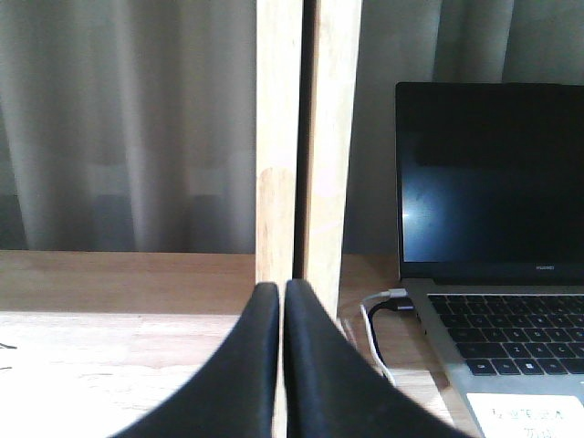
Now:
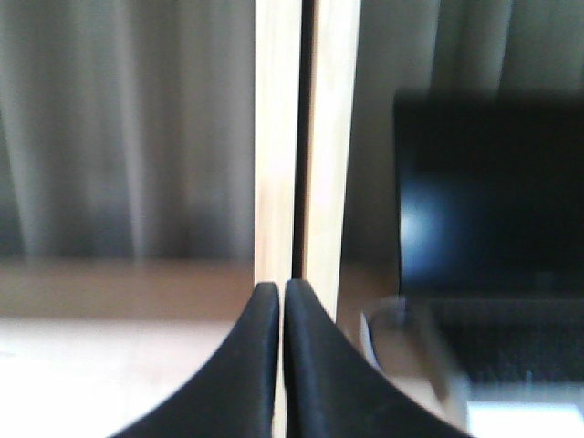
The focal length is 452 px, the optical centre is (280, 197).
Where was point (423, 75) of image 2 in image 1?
[426, 67]
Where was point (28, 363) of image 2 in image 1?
[29, 353]
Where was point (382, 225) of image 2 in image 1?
[383, 218]
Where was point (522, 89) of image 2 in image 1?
[524, 83]
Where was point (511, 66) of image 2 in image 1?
[514, 59]
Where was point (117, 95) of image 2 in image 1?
[117, 85]
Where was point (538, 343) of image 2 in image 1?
[539, 336]
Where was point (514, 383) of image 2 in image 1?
[514, 376]
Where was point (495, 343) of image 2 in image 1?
[495, 336]
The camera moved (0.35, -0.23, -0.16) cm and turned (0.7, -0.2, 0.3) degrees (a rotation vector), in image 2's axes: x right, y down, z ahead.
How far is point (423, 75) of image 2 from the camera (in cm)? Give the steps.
Same point in image 1: (426, 67)
Lens distortion: small
Without the rotation = (426, 67) rotated by (-0.7, 0.2, -0.3) degrees = (427, 72)
Shift in x = 427 − 423 = 4 px, too small to triangulate
Estimated depth ≈ 56.8 cm
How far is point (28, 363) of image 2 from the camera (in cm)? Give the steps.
Same point in image 1: (29, 353)
Lens distortion: small
Without the rotation = (29, 353) rotated by (-0.7, 0.2, -0.3) degrees = (31, 360)
Shift in x = 31 − 28 = 3 px, too small to triangulate
Estimated depth ≈ 39.7 cm
